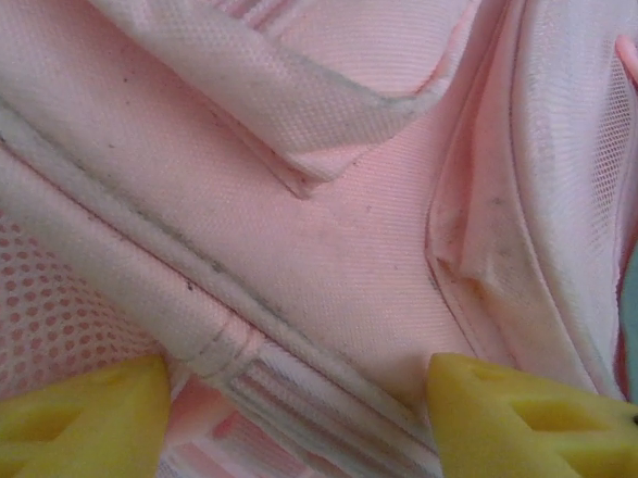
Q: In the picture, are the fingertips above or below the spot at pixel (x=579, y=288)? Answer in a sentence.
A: The fingertips appear below the spot at pixel (x=579, y=288) in the picture.
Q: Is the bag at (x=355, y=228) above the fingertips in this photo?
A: Yes.
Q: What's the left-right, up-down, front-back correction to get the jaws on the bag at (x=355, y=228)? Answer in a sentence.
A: The gripper-frame move from the fingertips to the bag at (x=355, y=228) is 13mm to the right, 27mm up and 18mm forward.
